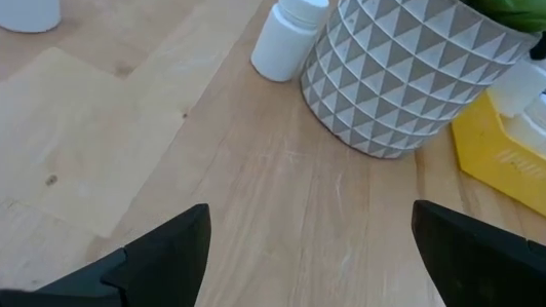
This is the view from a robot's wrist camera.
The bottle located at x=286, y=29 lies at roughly 9.5 in from the camera.
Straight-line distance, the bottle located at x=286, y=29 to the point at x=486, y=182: 9.4 in.
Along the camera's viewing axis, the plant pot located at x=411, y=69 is 8.2 in out.
